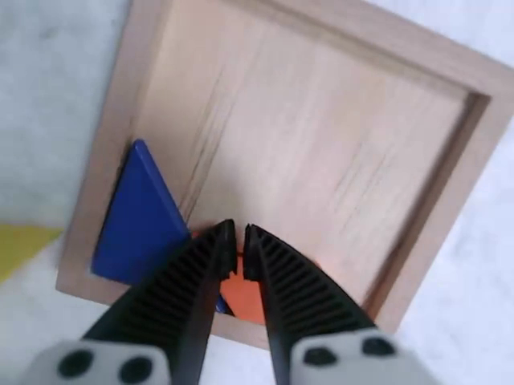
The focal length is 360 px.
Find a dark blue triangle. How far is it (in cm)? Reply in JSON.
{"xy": [136, 216], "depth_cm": 12.6}
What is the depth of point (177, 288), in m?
0.10
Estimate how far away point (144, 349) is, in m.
0.08
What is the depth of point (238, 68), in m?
0.12
